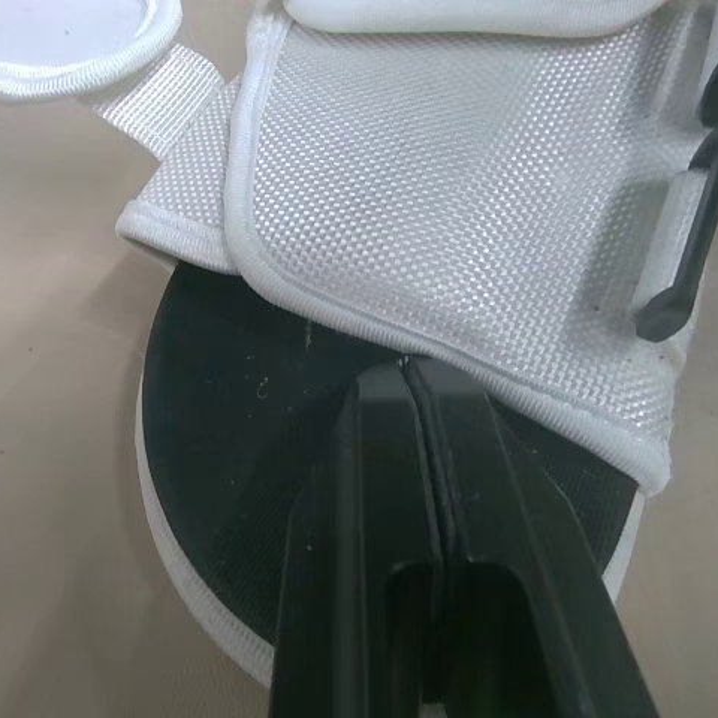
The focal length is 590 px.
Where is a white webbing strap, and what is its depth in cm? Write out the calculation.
Pixel: (157, 103)
Edge pixels: (120, 130), (190, 49)
Size in pixels = sqrt((190 - 120)^2 + (130 - 49)^2) = 107 px
True size ≈ 2.4 cm
Depth = focal length * true size / size in pixels = 590 * 2.4 / 107 = 13.2 cm
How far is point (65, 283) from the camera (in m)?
0.15
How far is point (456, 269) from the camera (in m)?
0.10
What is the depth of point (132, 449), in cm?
11.3
